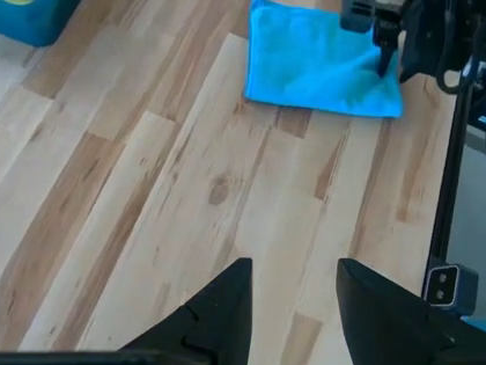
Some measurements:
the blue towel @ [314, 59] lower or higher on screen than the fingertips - higher
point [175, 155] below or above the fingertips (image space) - above
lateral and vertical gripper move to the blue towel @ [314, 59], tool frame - right by 5 centimetres, then up by 7 centimetres
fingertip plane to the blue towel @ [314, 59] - 40 centimetres
